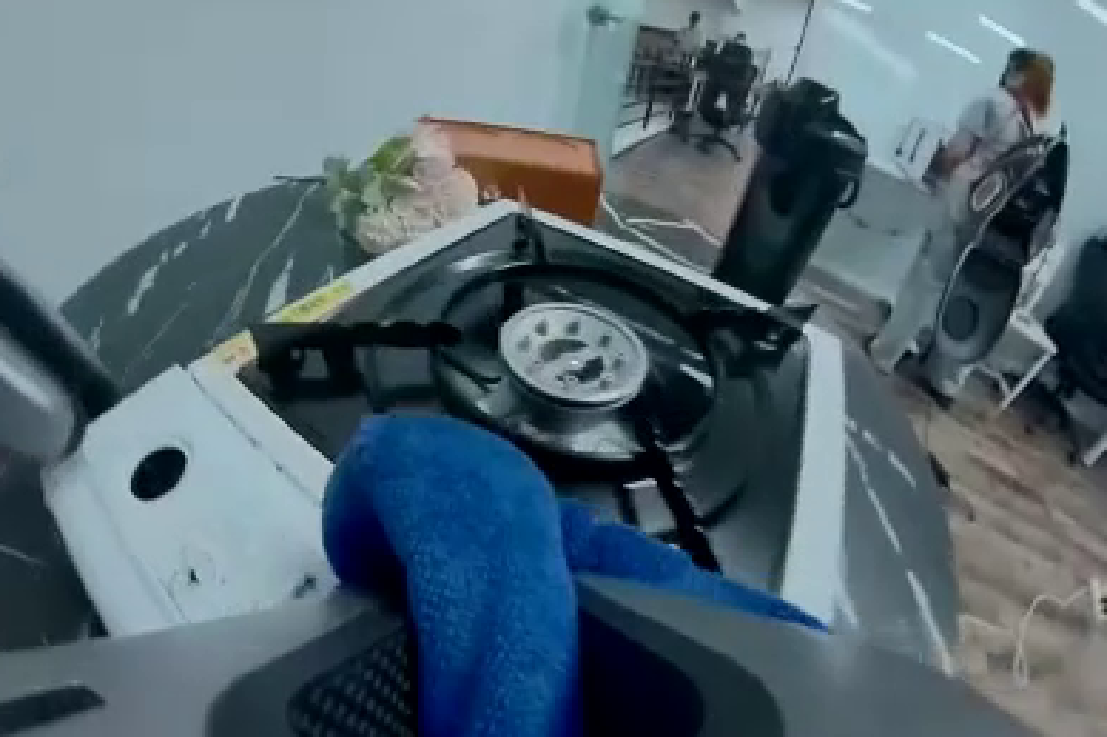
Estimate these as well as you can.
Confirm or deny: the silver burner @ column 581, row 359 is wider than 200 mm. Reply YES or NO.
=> NO.
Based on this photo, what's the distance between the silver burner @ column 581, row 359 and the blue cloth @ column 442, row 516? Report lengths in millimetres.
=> 118 mm.
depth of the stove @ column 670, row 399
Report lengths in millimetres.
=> 179 mm.
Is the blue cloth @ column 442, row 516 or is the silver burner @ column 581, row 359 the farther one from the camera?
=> The silver burner.
